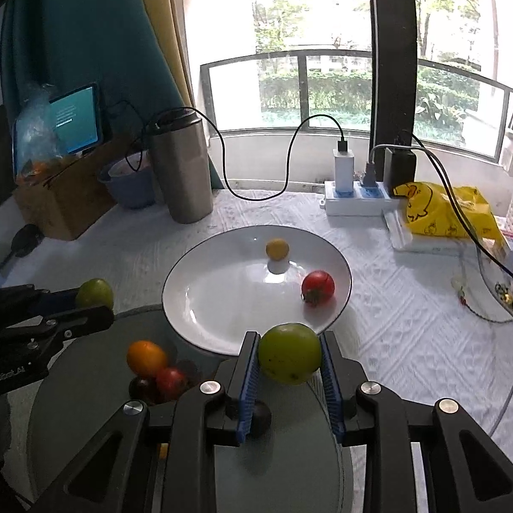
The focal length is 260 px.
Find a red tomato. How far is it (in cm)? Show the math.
Position in the image: (317, 287)
Endpoints: (318, 270), (318, 306)
Size in pixels = 306 - 270 = 36 px
True size: about 3.2 cm
Distance = focal length * true size / size in pixels = 260 * 3.2 / 36 = 23.1 cm
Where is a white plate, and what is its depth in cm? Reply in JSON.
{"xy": [207, 307], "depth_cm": 24.4}
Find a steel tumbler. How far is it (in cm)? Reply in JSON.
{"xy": [182, 172], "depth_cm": 32.4}
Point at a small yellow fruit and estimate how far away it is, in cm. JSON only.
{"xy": [277, 249], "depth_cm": 28.2}
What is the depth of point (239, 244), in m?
0.300
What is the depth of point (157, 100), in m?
0.334
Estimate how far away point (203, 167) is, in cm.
34.4
